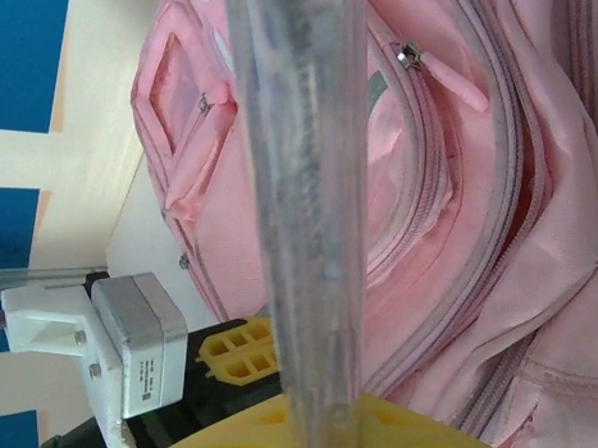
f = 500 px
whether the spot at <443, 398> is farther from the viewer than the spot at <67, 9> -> Nope.
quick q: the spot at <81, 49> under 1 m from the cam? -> Yep.
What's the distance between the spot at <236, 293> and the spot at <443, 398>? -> 0.180 m.
